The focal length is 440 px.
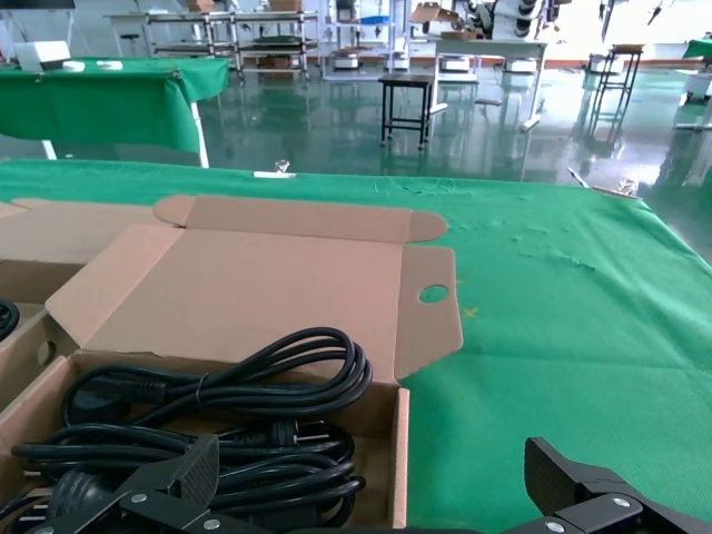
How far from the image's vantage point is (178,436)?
268 mm

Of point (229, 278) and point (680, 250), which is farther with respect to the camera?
point (680, 250)

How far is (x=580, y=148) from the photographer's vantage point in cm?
300.4

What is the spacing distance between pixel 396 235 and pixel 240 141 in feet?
10.345

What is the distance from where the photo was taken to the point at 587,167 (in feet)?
8.886

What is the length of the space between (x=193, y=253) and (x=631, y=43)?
4567mm

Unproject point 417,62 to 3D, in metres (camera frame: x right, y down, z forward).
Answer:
(0.678, -2.363, 4.955)

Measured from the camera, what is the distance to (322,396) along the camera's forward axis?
0.272 metres

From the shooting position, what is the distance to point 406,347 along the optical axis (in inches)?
12.41

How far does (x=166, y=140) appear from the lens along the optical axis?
2034 millimetres

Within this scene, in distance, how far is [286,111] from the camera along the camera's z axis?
4016 millimetres

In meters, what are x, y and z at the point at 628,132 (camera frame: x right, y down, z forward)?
(2.043, -1.037, 3.269)

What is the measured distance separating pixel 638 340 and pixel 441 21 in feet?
13.782

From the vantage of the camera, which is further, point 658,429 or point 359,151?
point 359,151

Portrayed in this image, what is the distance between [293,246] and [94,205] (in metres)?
0.384

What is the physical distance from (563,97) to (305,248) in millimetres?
4593

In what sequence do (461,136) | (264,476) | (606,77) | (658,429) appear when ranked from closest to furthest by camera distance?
(264,476) → (658,429) → (461,136) → (606,77)

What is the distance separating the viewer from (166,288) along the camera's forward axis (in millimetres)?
376

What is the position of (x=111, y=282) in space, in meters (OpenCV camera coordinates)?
(-0.214, 0.011, 0.376)

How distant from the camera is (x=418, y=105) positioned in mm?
3633

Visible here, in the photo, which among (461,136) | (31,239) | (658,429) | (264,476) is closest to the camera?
(264,476)

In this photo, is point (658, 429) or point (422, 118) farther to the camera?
point (422, 118)

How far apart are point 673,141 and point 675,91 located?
170.2cm
